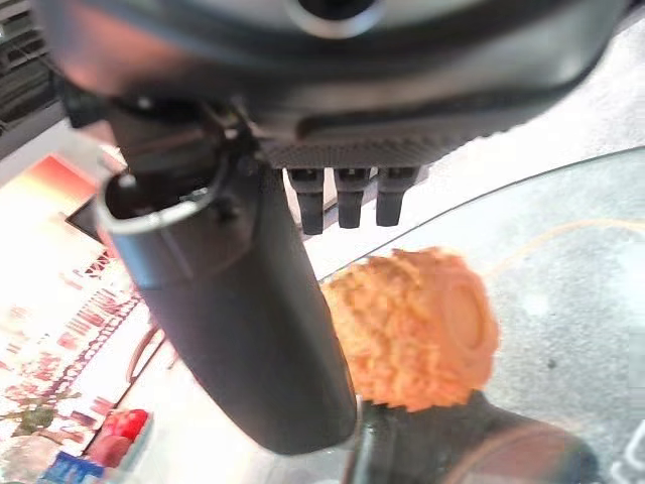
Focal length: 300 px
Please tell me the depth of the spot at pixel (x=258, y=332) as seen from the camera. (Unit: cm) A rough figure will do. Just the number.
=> 7
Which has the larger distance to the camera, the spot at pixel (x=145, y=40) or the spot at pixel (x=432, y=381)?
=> spot at pixel (x=432, y=381)
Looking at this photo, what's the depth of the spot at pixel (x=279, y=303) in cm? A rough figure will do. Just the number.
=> 7
